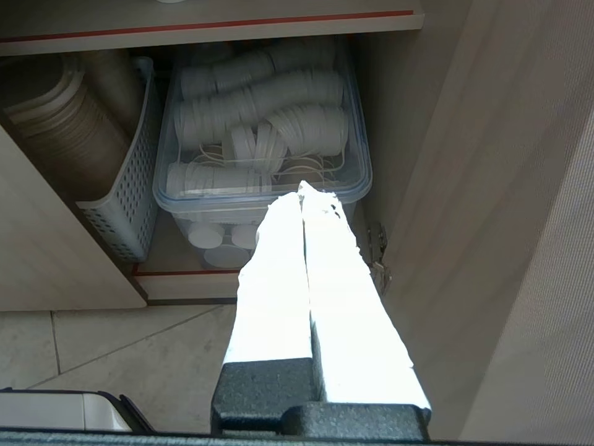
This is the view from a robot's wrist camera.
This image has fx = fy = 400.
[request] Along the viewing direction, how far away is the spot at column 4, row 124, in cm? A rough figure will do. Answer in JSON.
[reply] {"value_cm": 35}
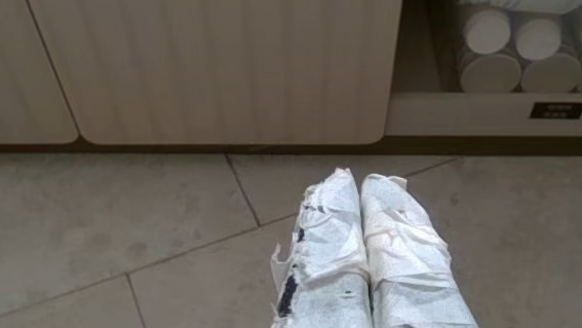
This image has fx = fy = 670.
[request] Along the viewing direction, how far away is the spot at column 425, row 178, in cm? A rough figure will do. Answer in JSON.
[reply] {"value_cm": 98}
